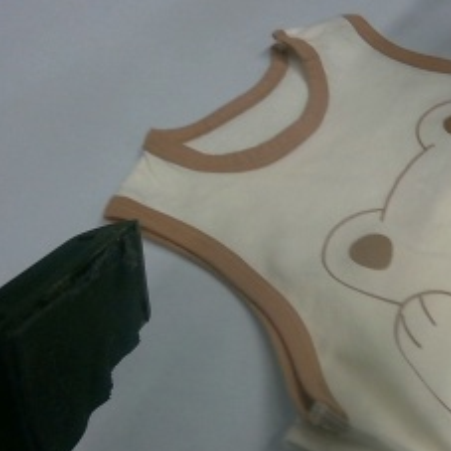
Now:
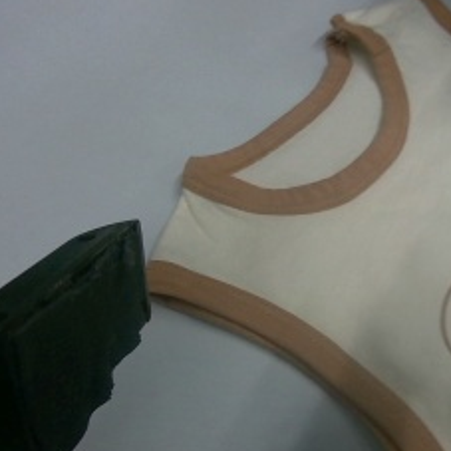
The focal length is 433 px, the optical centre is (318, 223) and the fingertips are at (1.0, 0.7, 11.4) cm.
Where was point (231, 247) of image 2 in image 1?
[175, 191]
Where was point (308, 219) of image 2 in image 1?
[235, 176]
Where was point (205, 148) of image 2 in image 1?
[163, 123]
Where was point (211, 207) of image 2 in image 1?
[164, 165]
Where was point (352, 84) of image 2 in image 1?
[286, 82]
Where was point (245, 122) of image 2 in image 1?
[198, 107]
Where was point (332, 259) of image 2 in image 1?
[249, 203]
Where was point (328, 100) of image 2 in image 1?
[265, 93]
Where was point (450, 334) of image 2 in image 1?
[326, 255]
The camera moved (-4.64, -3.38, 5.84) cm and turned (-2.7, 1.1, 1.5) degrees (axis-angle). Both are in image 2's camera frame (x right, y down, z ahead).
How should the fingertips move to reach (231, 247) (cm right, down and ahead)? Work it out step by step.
In image 1: (175, 191)
Lens distortion: small
Without the rotation = (175, 191) rotated by (2.7, -1.1, -1.5) degrees = (164, 174)
Parallax in y = 174 − 247 = -73 px
Pixels from centre = 174 − 223 = -49 px
Depth = (focal length × move down − pixels from centre × move ahead) ÷ parallax = (433 × (-3.38) − (-49) × 5.84) ÷ (-73) = (-1463.54 − (-286.16)) ÷ (-73) = -1177.38 ÷ (-73) = 16.1 cm
Right of the camera = (x − centre x) × depth ÷ focal length = (231 − 318) × 16.1 ÷ 433 = -3.2 cm
Down from the camera = (y − centre y) × depth ÷ focal length = (247 − 223) × 16.1 ÷ 433 = 0.9 cm
From the fingertips = (right, down, depth) − fingertips = (-3.2, 0.9, 16.1) − (1.0, 0.7, 11.4) = (-4.2, 0.2, 4.7) cm
Between the fingers? no
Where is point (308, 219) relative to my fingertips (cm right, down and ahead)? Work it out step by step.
In image 1: (235, 176)
Lens distortion: small
Without the rotation = (235, 176) rotated by (2.7, -1.1, -1.5) degrees = (224, 157)
Parallax in x = 224 − 308 = -84 px
Pixels from centre = 224 − 318 = -94 px
Depth = (focal length × move right − pixels from centre × move ahead) ÷ parallax = (433 × (-4.64) − (-94) × 5.84) ÷ (-84) = (-2009.12 − (-548.96)) ÷ (-84) = -1460.16 ÷ (-84) = 17.4 cm
Right of the camera = (x − centre x) × depth ÷ focal length = (308 − 318) × 17.4 ÷ 433 = -0.4 cm
Down from the camera = (y − centre y) × depth ÷ focal length = (219 − 223) × 17.4 ÷ 433 = -0.2 cm
From the fingertips = (right, down, depth) − fingertips = (-0.4, -0.2, 17.4) − (1.0, 0.7, 11.4) = (-1.4, -0.9, 6.0) cm
Between the fingers? no
